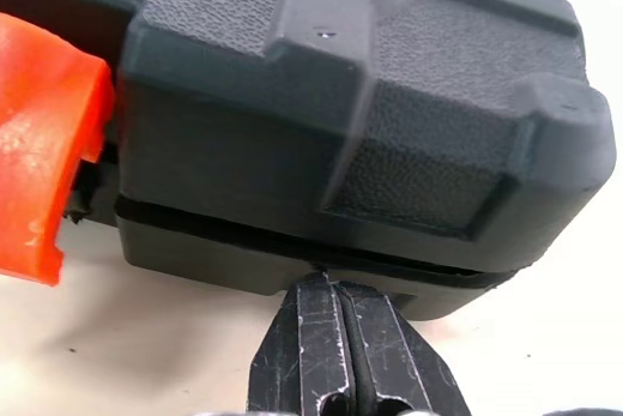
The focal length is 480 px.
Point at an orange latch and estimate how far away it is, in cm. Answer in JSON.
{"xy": [4, 161], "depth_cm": 6.4}
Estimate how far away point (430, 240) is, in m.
0.085
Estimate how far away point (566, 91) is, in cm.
7.9
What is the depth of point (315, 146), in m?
0.071
